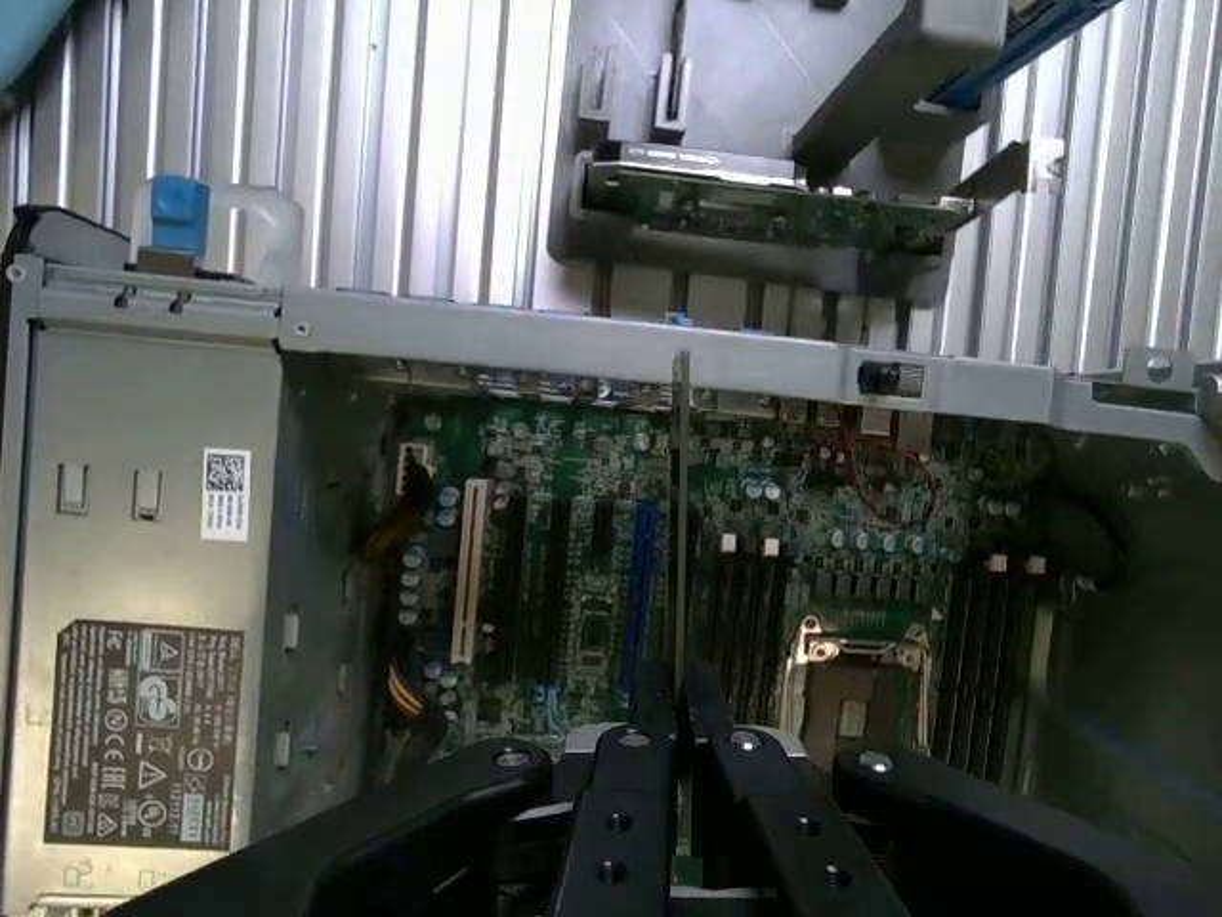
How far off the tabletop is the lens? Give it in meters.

0.380

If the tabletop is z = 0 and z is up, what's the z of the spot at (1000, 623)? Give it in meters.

0.018

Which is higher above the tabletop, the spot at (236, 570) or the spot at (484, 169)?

spot at (236, 570)

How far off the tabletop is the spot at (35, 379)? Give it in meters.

0.163

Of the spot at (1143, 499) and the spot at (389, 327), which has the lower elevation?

spot at (1143, 499)

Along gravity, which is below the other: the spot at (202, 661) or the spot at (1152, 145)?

spot at (1152, 145)

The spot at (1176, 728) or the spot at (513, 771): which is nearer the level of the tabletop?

spot at (1176, 728)

